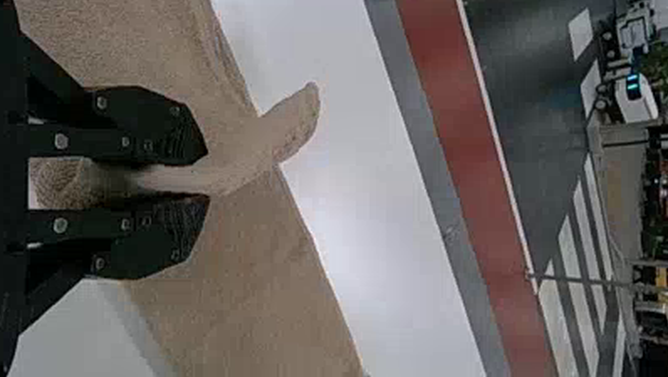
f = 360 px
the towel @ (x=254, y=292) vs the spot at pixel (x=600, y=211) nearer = the towel @ (x=254, y=292)
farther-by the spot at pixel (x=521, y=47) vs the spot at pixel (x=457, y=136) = 3.2 ft
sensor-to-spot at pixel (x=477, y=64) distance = 9.4 ft
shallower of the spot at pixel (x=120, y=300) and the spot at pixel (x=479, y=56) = the spot at pixel (x=120, y=300)
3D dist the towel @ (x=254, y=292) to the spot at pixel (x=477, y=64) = 9.8 ft
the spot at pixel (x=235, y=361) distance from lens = 1.1 ft
